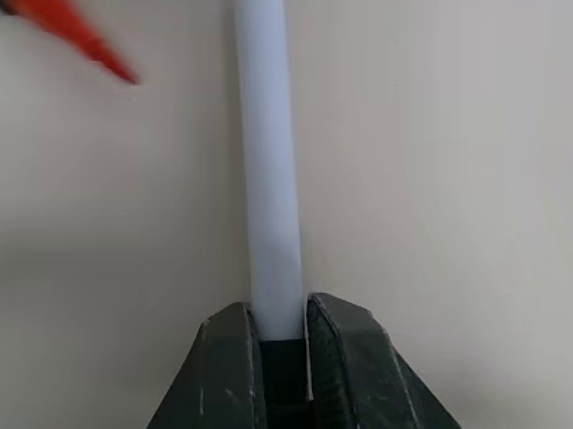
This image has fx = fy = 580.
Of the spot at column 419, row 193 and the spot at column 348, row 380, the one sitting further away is the spot at column 419, row 193.
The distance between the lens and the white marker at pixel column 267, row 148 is 9.5 cm.
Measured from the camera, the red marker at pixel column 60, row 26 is 10.1 cm away.
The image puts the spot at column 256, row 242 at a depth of 9.4 cm.
